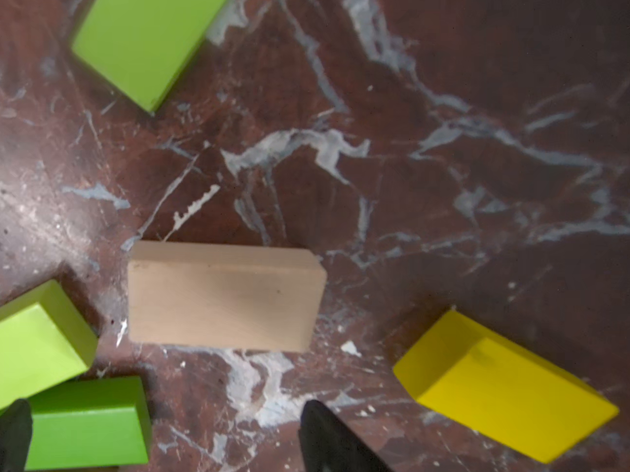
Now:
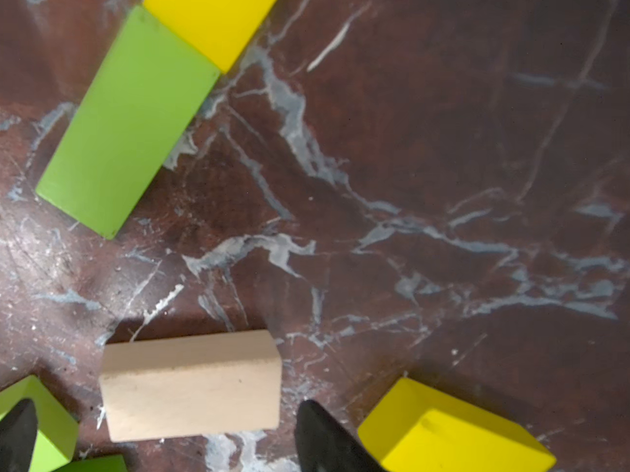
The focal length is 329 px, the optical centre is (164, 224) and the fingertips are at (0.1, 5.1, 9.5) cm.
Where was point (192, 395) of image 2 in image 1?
[224, 301]
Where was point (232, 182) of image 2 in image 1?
[283, 63]
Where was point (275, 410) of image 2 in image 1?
[307, 338]
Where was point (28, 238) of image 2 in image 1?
[58, 121]
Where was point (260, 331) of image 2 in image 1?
[299, 245]
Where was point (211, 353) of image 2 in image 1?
[248, 257]
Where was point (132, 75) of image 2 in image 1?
out of view
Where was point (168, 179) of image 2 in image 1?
[213, 56]
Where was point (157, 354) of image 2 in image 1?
[190, 253]
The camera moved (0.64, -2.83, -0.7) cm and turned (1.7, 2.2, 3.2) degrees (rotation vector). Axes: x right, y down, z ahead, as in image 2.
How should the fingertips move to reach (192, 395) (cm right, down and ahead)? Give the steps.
Same point in image 1: (224, 301)
Lens distortion: small
Corrected for the turn = (224, 301) rotated by (-1.7, -2.2, -3.2) degrees = (216, 308)
Shift in y = 308 - 395 = -87 px
Pixels from centre = 308 - 224 = 84 px
Depth = (focal length * move down - pixels from centre * move ahead) / shift = (329 * (-2.83) - 84 * (-0.7)) / (-87) = (-931.07 - (-58.8)) / (-87) = -872.27 / (-87) = 10.0 cm
Right of the camera ~ 0.8 cm
Down from the camera ~ 4.8 cm
Offset = (right, down, depth) - fingertips = (0.8, 4.8, 10.0) - (0.1, 5.1, 9.5) = (0.7, -0.3, 0.5) cm
Between the fingers? maybe
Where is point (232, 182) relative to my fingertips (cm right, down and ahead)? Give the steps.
Same point in image 1: (283, 63)
Lens distortion: small
Corrected for the turn = (283, 63) rotated by (-1.7, -2.2, -3.2) degrees = (259, 71)
Shift in y = 71 - 182 = -111 px
Pixels from centre = 71 - 224 = -153 px
Depth = (focal length * move down - pixels from centre * move ahead) / shift = (329 * (-2.83) - (-153) * (-0.7)) / (-111) = (-931.07 - 107.1) / (-111) = -1038.17 / (-111) = 9.4 cm
Right of the camera = (x - centre x) * depth / focal length = (232 - 164) * 9.4 / 329 = 1.9 cm
Down from the camera = (y - centre y) * depth / focal length = (182 - 224) * 9.4 / 329 = -1.2 cm
Offset = (right, down, depth) - fingertips = (1.9, -1.2, 9.4) - (0.1, 5.1, 9.5) = (1.8, -6.3, -0.1) cm
Between the fingers? no
